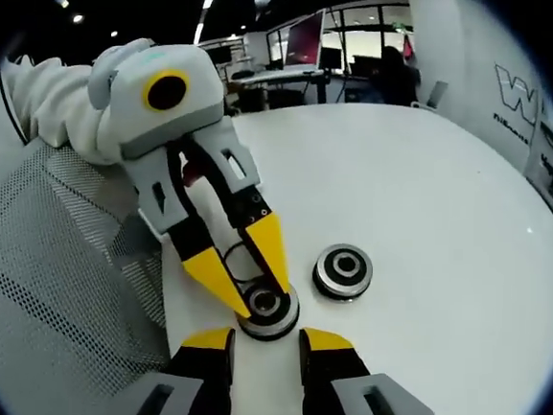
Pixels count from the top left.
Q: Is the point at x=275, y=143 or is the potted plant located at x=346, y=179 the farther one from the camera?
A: not found
Q: How much is the distance from the point at x=403, y=157 to the wheel located at x=267, y=311?
A: 337 millimeters
